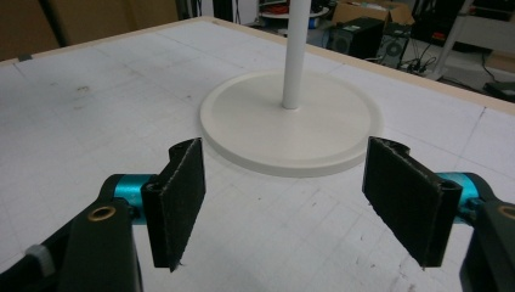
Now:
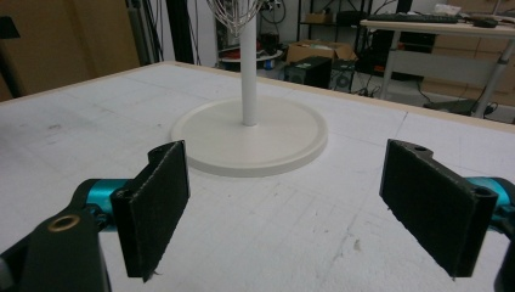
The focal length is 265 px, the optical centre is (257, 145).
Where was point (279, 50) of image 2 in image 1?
[326, 7]
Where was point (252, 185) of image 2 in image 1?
[286, 188]
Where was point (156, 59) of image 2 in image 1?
[193, 9]
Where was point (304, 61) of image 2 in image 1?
[353, 23]
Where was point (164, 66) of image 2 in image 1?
[201, 22]
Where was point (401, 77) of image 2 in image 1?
[464, 48]
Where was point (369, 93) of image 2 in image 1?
[422, 64]
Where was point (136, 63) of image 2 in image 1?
[174, 15]
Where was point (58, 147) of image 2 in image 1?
[84, 114]
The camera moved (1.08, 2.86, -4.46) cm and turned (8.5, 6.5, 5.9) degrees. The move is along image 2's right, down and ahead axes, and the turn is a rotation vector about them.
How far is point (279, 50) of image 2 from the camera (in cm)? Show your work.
Same point in image 1: (326, 7)
Lens distortion: small
With the camera's turn undone = (326, 7) rotated by (-8.5, -6.5, -5.9) degrees = (280, 52)
Shift in y = 52 - 50 = 2 px, too small to triangulate
Depth by eye ~ 326.9 cm
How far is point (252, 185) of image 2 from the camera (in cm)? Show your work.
Same point in image 1: (286, 188)
Lens distortion: small
With the camera's turn undone = (286, 188) rotated by (-8.5, -6.5, -5.9) degrees = (263, 227)
Shift in y = 227 - 185 = 42 px
Pixels from centre = 227 - 145 = 82 px
Depth = (focal length * move down - pixels from centre * move ahead) / shift = (265 * 2.86 - 82 * (-4.46)) / 42 = (757.9 - (-365.72)) / 42 = 1123.62 / 42 = 26.8 cm
